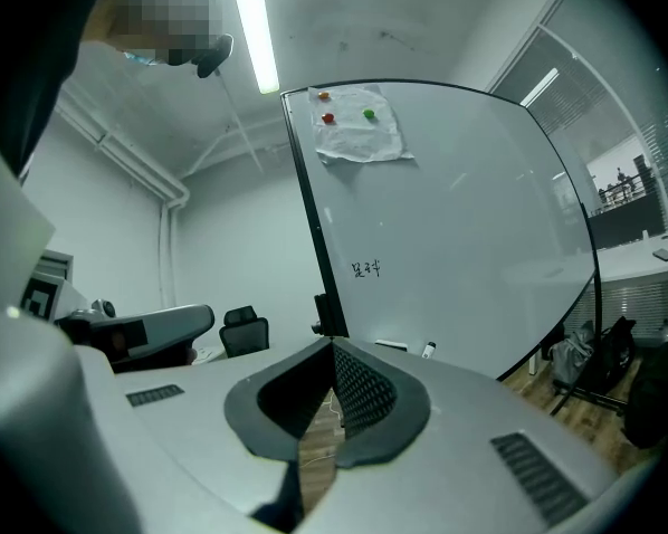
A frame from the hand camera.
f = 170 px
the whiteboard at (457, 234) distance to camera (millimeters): 285
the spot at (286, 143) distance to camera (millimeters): 2039
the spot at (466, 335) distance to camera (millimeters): 258
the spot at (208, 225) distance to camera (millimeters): 2004
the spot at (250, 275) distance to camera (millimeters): 1953
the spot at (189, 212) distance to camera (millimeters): 2008
